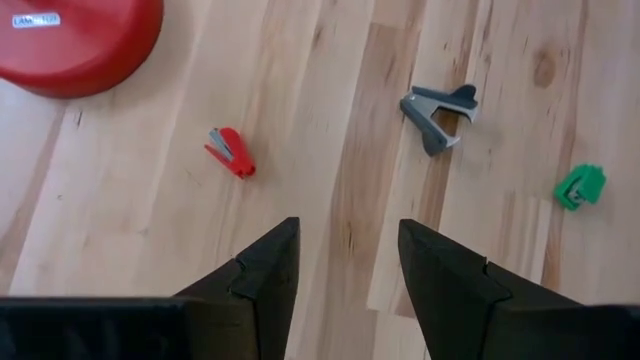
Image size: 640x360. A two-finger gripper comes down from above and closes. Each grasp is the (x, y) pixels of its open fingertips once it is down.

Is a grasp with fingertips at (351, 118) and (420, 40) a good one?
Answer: No

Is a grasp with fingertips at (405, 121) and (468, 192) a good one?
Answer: No

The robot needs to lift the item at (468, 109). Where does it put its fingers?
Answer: [[405, 76], [466, 148]]

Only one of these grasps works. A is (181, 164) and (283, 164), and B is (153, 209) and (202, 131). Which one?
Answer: A

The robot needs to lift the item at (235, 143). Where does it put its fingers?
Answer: [[214, 174], [255, 130]]

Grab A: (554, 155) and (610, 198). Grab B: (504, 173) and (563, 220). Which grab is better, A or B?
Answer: A

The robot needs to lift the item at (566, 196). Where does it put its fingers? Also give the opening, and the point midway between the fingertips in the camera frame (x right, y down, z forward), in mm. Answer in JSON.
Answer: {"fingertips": [[553, 168], [596, 205]], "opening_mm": 44, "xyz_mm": [202, 3, 257]}

